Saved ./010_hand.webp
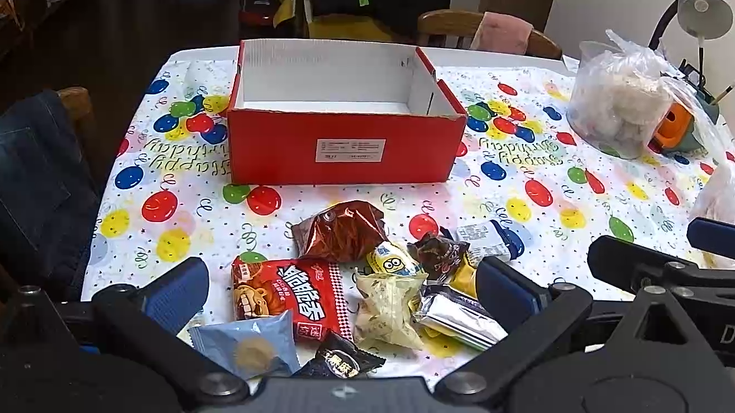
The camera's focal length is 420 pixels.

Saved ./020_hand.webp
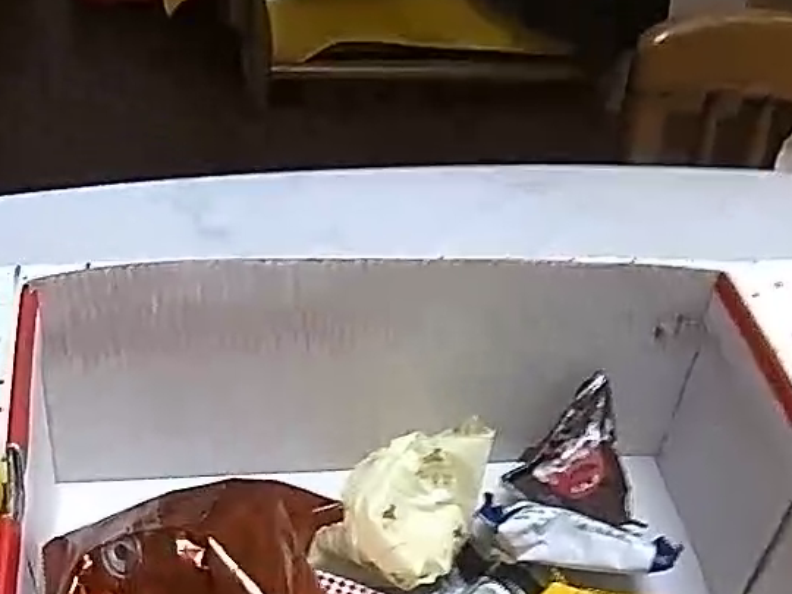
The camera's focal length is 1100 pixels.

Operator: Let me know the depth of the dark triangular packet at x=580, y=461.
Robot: around 440 millimeters
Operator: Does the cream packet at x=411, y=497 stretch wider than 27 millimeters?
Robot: yes
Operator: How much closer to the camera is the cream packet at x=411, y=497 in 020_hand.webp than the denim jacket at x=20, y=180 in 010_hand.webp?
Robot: 71 millimeters
